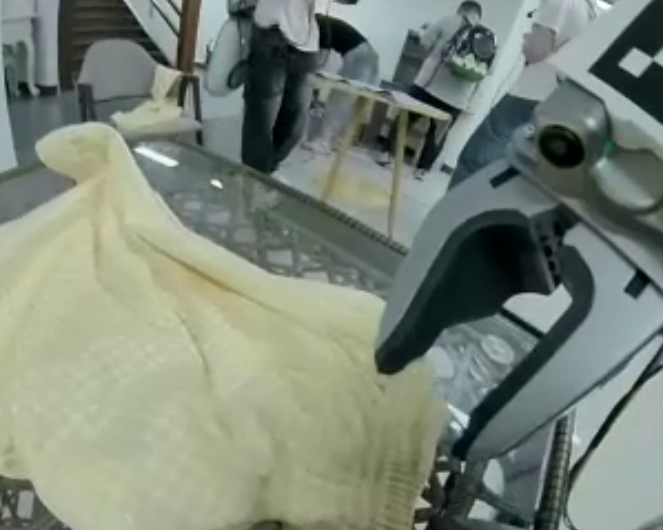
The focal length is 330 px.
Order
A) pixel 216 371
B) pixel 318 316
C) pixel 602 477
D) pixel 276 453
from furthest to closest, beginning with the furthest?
pixel 602 477, pixel 318 316, pixel 216 371, pixel 276 453

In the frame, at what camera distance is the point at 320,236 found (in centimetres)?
33.8

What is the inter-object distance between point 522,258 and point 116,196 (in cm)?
26.9

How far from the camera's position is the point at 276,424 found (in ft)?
0.396

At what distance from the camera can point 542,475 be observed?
0.154 m

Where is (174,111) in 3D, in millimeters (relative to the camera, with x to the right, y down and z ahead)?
(-703, -722, 1478)

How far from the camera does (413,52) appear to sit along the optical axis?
11.269 ft

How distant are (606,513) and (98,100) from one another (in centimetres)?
253.0

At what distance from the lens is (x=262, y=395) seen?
0.131 m

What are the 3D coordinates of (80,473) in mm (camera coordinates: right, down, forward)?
(-96, 70, 92)

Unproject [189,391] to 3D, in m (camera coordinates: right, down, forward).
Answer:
(-0.061, 0.051, 0.129)

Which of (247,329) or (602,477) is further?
(602,477)

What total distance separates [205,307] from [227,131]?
2605 millimetres

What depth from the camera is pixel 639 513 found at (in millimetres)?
748

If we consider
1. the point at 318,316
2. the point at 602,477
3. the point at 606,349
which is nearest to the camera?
the point at 606,349

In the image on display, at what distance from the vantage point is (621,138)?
0.095m

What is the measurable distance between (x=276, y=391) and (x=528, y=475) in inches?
6.30

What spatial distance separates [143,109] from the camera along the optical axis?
54.57 inches

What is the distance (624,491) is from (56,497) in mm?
1629

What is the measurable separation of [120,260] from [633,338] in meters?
0.255

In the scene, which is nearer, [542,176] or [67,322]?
[542,176]

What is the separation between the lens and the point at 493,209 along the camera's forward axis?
138 millimetres

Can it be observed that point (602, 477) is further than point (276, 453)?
Yes
